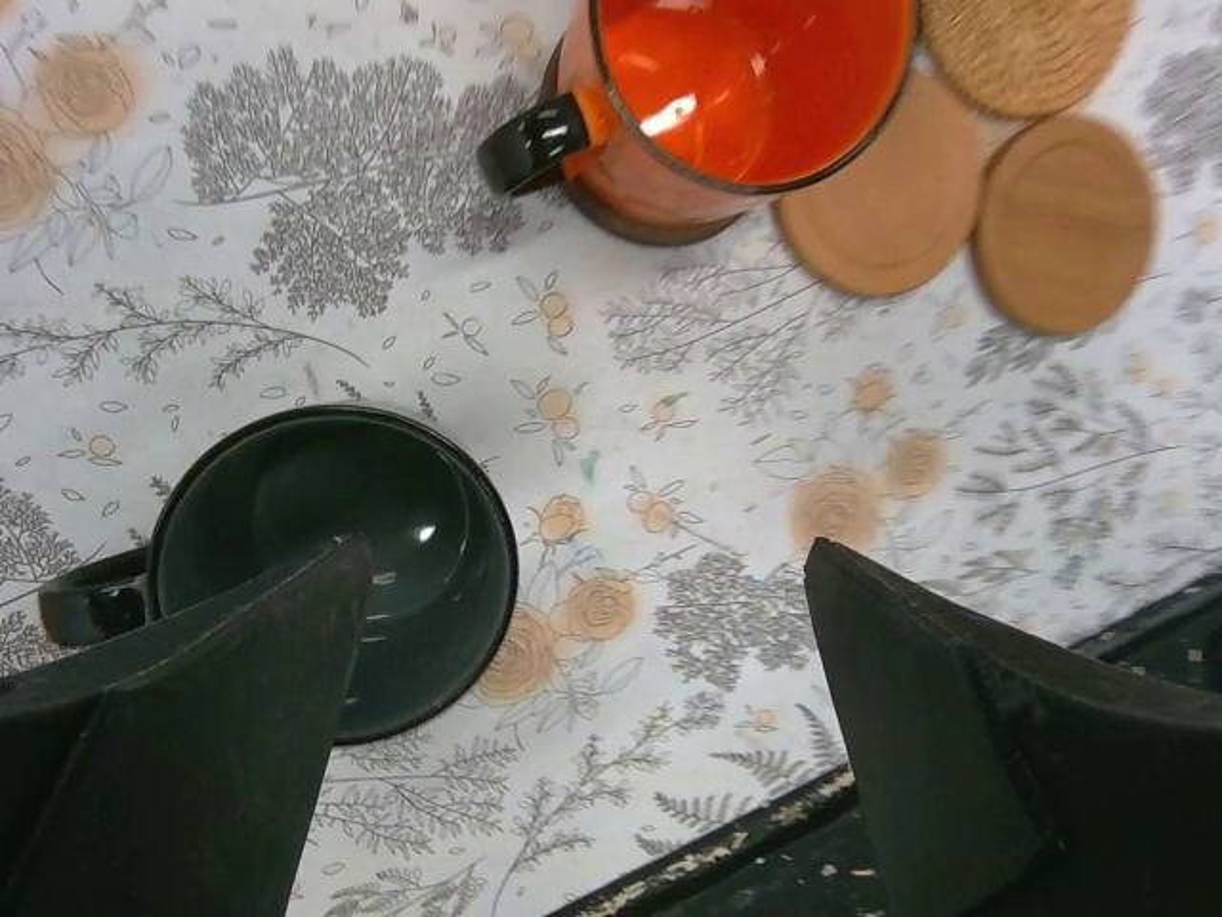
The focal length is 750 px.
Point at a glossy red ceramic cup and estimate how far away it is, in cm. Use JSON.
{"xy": [694, 109], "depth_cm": 26.7}
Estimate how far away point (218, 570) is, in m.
0.212
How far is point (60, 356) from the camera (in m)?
0.245
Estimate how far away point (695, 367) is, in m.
0.293
